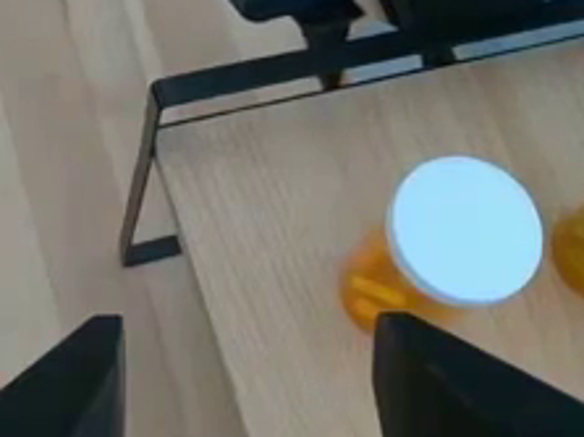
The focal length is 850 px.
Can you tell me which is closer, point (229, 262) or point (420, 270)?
point (420, 270)

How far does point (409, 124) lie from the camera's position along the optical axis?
337 millimetres

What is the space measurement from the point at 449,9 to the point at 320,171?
0.079 m

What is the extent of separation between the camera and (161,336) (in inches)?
16.86

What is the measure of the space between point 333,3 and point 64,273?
8.03 inches

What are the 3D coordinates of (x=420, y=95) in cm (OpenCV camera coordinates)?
(4.9, -4.9, 34.2)

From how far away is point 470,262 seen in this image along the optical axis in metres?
0.251

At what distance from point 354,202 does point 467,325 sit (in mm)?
60

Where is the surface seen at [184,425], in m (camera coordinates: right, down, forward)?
(-0.054, 0.103, 0.415)

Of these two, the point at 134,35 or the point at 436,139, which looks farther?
the point at 134,35

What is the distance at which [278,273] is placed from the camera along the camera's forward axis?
30.2cm

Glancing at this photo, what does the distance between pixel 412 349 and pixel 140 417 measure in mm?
335

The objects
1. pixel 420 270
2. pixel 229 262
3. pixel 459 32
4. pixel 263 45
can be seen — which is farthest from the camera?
pixel 263 45

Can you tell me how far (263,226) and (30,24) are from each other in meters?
0.249

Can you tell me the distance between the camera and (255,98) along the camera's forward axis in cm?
32.5

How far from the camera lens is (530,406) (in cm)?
8.0

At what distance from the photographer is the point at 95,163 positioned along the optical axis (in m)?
0.454

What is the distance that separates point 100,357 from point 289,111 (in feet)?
0.810

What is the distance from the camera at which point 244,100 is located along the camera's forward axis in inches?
12.70

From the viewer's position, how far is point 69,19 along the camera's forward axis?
48.3cm

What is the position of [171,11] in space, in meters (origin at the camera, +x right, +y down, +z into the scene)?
(-0.074, -0.125, 0.501)

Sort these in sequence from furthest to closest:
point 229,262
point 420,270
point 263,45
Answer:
point 263,45
point 229,262
point 420,270

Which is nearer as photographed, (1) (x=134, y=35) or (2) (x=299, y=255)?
(2) (x=299, y=255)
